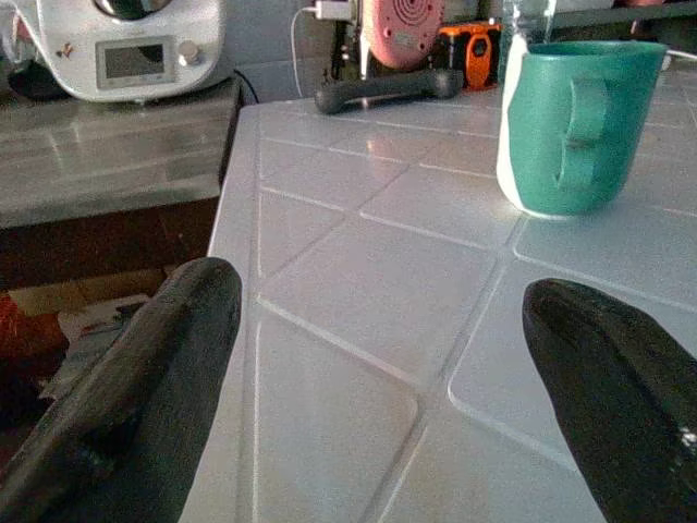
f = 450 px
Estimate the distance from the camera to the spot at pixel (x=471, y=78). Round it. Reply in plain English. The camera is 61 centimetres from the spot at pixel (x=471, y=78).
Do you think the spot at pixel (x=7, y=47) or the spot at pixel (x=246, y=303) is closer to the camera? Reply in plain English. The spot at pixel (x=246, y=303) is nearer.
If I'm looking through this camera, how far away is the spot at pixel (x=382, y=74)? Round it. Reply in plain English. It's roughly 65 centimetres from the lens.
Of the two, the spot at pixel (x=320, y=345) and the spot at pixel (x=285, y=196), which one is farther back? Reply in plain English. The spot at pixel (x=285, y=196) lies farther out.
